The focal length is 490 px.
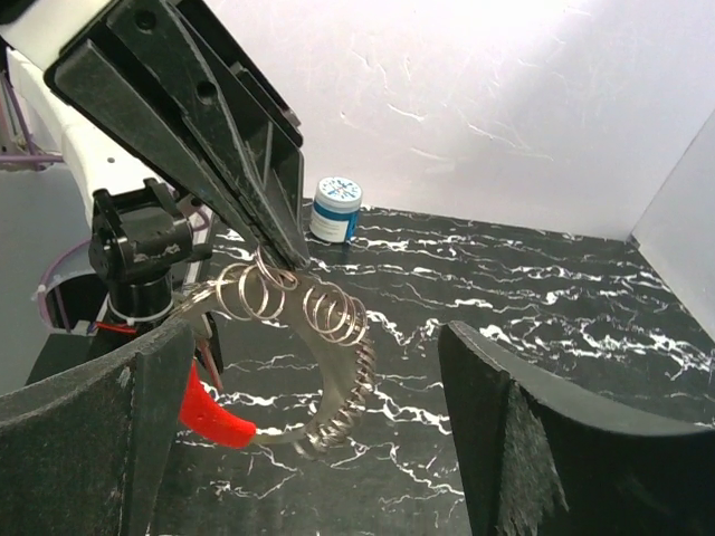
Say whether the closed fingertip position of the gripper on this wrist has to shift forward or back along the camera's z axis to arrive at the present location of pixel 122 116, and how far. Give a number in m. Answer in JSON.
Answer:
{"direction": "forward", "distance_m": 0.042}

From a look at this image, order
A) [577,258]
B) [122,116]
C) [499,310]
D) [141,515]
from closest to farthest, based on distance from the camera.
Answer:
[141,515] < [122,116] < [499,310] < [577,258]

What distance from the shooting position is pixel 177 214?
43.6 cm

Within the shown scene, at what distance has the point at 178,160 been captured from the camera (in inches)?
7.67

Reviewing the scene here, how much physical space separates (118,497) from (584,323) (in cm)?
66.9

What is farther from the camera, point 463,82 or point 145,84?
point 463,82

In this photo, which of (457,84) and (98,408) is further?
(457,84)

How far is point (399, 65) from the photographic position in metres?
0.68

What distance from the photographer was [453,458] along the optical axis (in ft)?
1.50

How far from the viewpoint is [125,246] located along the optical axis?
39.8 centimetres

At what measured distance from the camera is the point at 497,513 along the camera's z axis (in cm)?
9.9

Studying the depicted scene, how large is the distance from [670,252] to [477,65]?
0.45m

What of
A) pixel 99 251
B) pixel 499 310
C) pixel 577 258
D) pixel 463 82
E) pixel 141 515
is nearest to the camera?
pixel 141 515

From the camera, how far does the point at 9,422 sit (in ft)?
0.23

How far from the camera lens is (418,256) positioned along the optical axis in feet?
2.29

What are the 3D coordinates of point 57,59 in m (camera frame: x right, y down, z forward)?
(-0.115, -0.080, 0.181)

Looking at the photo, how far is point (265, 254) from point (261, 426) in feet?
0.96

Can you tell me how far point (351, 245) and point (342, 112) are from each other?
200 mm

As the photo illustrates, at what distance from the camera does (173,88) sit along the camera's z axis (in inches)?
7.43

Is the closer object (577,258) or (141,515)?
(141,515)

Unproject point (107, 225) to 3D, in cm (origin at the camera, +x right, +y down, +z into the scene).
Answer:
(-21.1, -3.6, 40.0)

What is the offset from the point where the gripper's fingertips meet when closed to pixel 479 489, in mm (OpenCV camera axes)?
(41, 31, -38)

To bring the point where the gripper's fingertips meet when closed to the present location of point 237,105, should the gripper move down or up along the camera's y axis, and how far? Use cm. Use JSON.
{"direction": "up", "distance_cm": 9.3}

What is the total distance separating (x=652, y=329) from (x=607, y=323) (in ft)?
0.23

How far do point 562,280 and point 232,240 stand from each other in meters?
0.48

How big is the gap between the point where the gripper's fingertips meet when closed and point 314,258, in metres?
0.50

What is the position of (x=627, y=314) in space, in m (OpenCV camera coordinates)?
(0.382, 0.066, 0.697)
